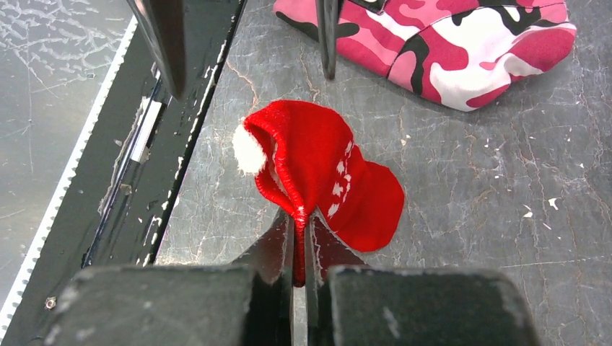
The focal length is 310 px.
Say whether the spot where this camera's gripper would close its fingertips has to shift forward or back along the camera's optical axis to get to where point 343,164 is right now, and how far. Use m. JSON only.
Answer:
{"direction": "forward", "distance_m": 0.023}

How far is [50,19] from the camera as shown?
0.39 metres

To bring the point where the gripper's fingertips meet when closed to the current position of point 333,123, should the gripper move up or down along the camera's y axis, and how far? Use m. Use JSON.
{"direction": "up", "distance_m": 0.043}

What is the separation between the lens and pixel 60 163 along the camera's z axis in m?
0.34

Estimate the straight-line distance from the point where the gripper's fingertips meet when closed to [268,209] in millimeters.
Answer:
161

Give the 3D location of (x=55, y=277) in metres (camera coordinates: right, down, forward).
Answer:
(-0.247, 0.102, 0.306)

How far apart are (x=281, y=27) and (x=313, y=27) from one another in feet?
0.16

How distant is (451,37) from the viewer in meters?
0.29

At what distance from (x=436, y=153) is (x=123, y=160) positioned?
1.063ft

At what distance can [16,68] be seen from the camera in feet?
1.23

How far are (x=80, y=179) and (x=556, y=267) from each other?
0.47 meters

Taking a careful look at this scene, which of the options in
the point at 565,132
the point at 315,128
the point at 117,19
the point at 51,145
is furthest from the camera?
the point at 117,19

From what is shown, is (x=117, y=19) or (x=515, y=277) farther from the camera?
(x=117, y=19)

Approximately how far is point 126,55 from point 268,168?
0.34m

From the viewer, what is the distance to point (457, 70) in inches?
11.01

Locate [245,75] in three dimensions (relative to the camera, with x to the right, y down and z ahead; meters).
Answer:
(-0.066, -0.109, 0.344)

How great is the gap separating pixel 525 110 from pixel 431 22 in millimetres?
127

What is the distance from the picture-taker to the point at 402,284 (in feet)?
0.11

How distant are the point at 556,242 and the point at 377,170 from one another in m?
0.17

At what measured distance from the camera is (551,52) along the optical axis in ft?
0.84

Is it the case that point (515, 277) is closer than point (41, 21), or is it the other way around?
point (515, 277)

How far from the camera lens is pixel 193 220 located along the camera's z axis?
311 millimetres

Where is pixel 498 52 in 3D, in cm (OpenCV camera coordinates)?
(18.0, -11.4, 28.8)

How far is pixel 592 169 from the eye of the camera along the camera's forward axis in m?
0.29

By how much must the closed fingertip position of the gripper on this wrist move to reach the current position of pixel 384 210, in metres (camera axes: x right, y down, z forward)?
(0.072, 0.016, 0.126)

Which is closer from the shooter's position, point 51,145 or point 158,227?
point 158,227

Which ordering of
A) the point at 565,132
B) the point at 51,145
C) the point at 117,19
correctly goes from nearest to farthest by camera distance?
the point at 565,132 → the point at 51,145 → the point at 117,19
